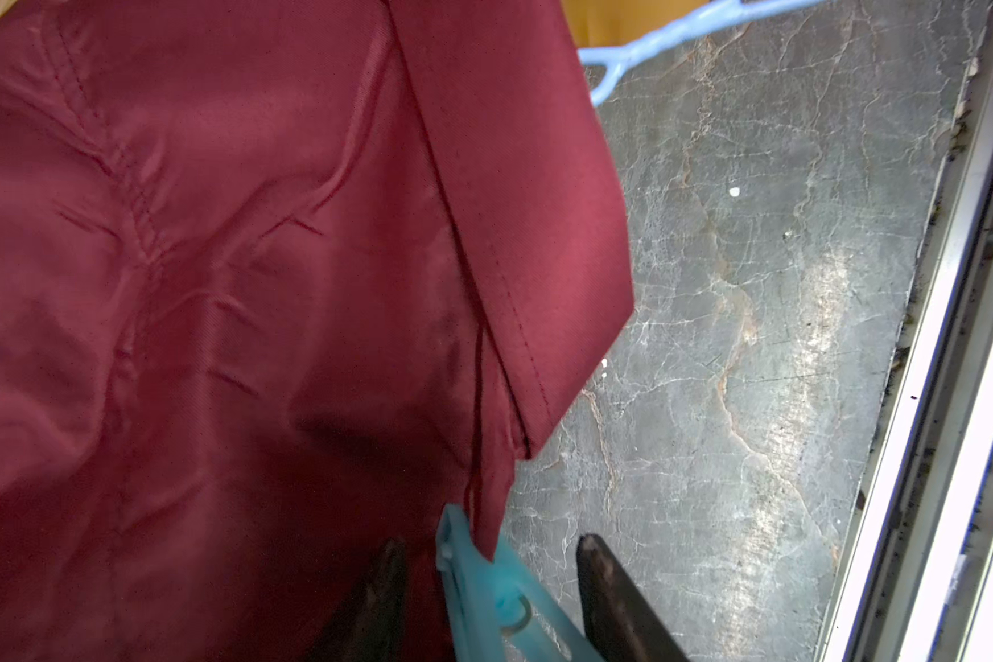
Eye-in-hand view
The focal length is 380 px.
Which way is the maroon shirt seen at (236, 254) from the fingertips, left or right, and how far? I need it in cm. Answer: Left by 7.4 cm.
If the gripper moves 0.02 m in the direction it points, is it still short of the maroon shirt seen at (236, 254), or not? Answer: Yes.
